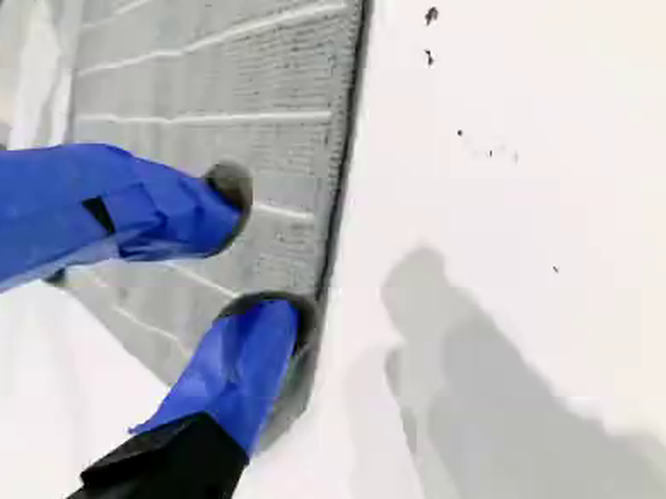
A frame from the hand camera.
The camera is separated from the spot at [489, 484] by 13.0 centimeters.
Going straight from the spot at [197, 330] to the spot at [337, 359] covers 8.1 centimeters.
The spot at [608, 354] is at a depth of 11.1 centimeters.
The real-world distance between the spot at [91, 320] and the spot at [398, 342] is approximately 24.9 centimeters.
The spot at [197, 330] appears at a camera distance of 24.2 centimeters.
The camera is separated from the spot at [91, 320] by 36.8 centimeters.
In camera coordinates, the spot at [398, 342] has a depth of 15.4 centimeters.
